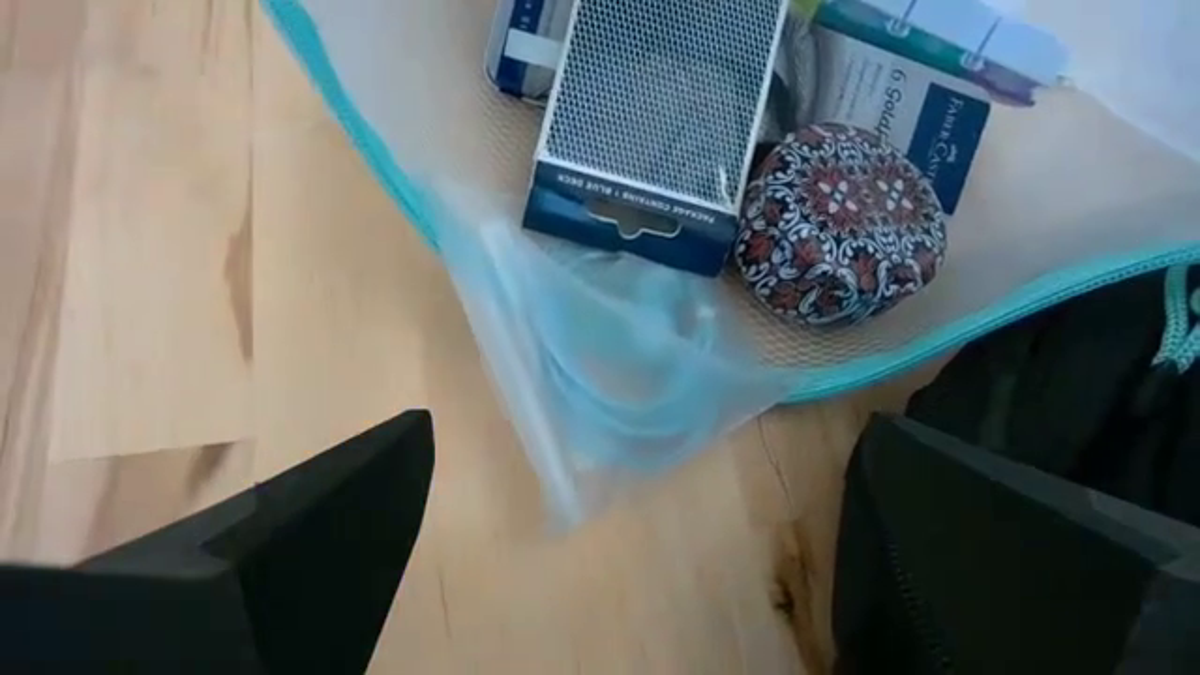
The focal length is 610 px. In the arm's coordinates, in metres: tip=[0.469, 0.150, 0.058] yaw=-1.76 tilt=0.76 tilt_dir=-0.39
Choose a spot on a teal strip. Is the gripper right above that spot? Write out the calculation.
Teal strip: at (831, 381)
Spot straight below the gripper: (595, 488)
Offset right in the image ≈ 0.074 m
Offset up in the image ≈ 0.035 m
Image right, in the arm's axes = (cos(yaw), sin(yaw)) = (cos(-1.76), sin(-1.76)) = (-0.188, -0.982)
Image up, in the arm's axes = (-sin(yaw), cos(yaw)) = (0.982, -0.188)
Move = offset right · image right + offset up · image up = 0.074 · (-0.188, -0.982) + 0.035 · (0.982, -0.188) = (0.020, -0.079) m
Target = tip + move = (0.469, 0.150) + (0.020, -0.079) = (0.489, 0.071) m
Length of the move = √(0.020² + (-0.079)²) = 0.081 m
Lined up (within 0.02 m)? 0.081 ≥ 0.02, so no
